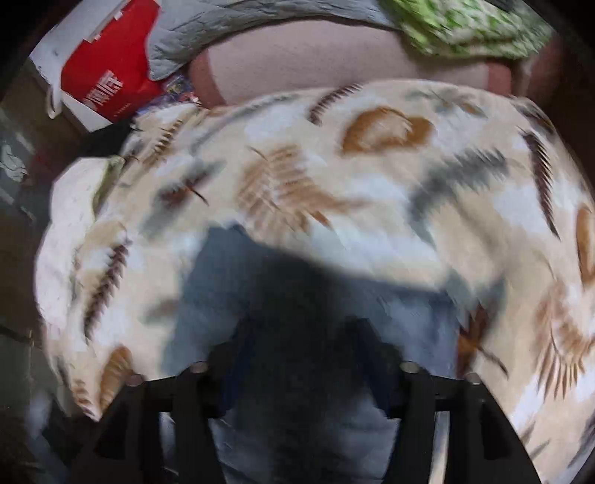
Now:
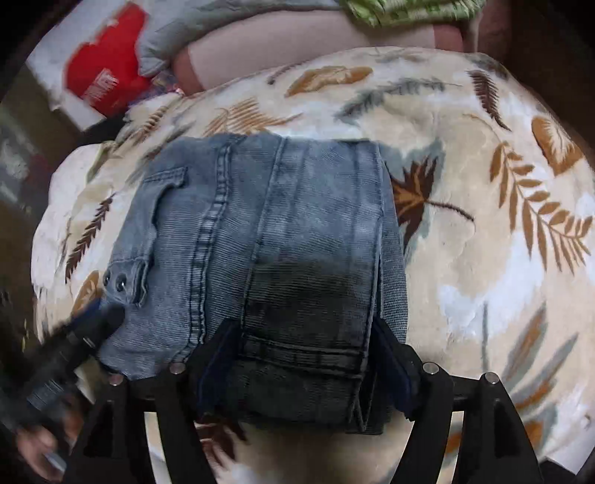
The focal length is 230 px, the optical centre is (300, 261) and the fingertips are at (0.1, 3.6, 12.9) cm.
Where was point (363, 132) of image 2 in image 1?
[437, 253]
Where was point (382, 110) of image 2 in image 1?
[454, 211]
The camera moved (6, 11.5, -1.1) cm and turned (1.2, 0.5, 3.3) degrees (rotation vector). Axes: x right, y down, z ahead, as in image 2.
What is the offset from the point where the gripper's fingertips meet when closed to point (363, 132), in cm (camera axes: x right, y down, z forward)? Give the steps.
Match in image 1: (437, 253)
Lens distortion: too large to triangulate
Depth by eye: about 19.5 cm
Right of the camera: about 6.1 cm
Down from the camera: about -12.7 cm
Offset = (right, down, depth) - fingertips = (6.1, -12.7, 19.5) - (0.1, 3.6, 12.9) = (6.0, -16.3, 6.6) cm
Between the fingers? no
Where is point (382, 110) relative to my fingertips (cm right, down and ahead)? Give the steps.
Match in image 1: (454, 211)
Lens distortion: too large to triangulate
Depth by eye: about 20.4 cm
Right of the camera: about 9.1 cm
Down from the camera: about -16.9 cm
Offset = (right, down, depth) - fingertips = (9.1, -16.9, 20.4) - (0.1, 3.6, 12.9) = (9.0, -20.5, 7.5) cm
Between the fingers? no
